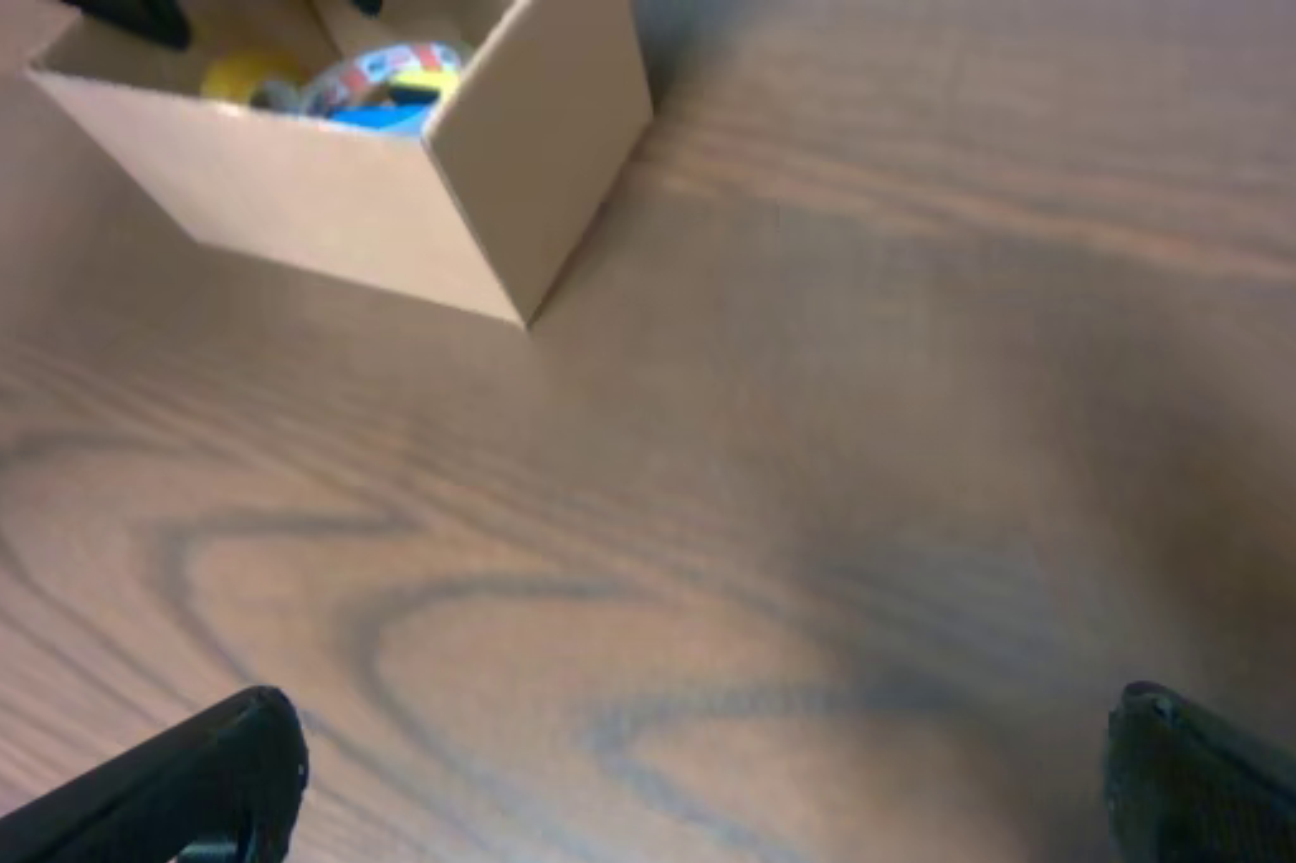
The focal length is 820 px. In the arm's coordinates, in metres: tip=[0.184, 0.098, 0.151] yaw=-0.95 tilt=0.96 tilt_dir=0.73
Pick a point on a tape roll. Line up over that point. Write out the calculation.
Tape roll: at (353, 87)
Going straight down, the gripper lands at: (787, 857)
Offset right in the image ≈ -0.190 m
Offset up in the image ≈ 0.334 m
Image right, in the arm's axes = (cos(yaw), sin(yaw)) = (cos(-0.95), sin(-0.95)) = (0.582, -0.813)
Image up, in the arm's axes = (-sin(yaw), cos(yaw)) = (0.813, 0.582)
Move = offset right × image right + offset up × image up = -0.190 × (0.582, -0.813) + 0.334 × (0.813, 0.582) = (0.161, 0.349) m
Goal = tip + move = (0.184, 0.098) + (0.161, 0.349) = (0.345, 0.447) m
Distance to move = √(0.161² + 0.349²) = 0.384 m
Lined up before moving (within 0.02 m)? 0.384 ≥ 0.02, so no
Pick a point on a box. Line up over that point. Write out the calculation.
Box: at (441, 216)
Going straight down, the gripper lands at: (787, 857)
Offset right in the image ≈ -0.106 m
Offset up in the image ≈ 0.199 m
Image right, in the arm's axes = (cos(yaw), sin(yaw)) = (cos(-0.95), sin(-0.95)) = (0.582, -0.813)
Image up, in the arm's axes = (-sin(yaw), cos(yaw)) = (0.813, 0.582)
Move = offset right × image right + offset up × image up = -0.106 × (0.582, -0.813) + 0.199 × (0.813, 0.582) = (0.100, 0.202) m
Goal = tip + move = (0.184, 0.098) + (0.100, 0.202) = (0.284, 0.300) m
Distance to move = √(0.100² + 0.202²) = 0.225 m
Lined up before moving (within 0.02 m)? 0.225 ≥ 0.02, so no
